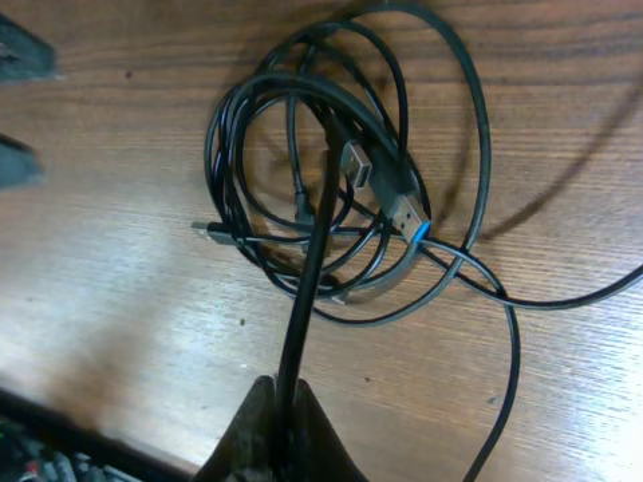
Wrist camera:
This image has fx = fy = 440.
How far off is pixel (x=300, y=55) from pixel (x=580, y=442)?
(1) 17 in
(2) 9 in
(2)

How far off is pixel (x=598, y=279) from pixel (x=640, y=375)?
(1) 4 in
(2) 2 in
(2)

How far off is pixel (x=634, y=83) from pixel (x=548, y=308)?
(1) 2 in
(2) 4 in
(2)

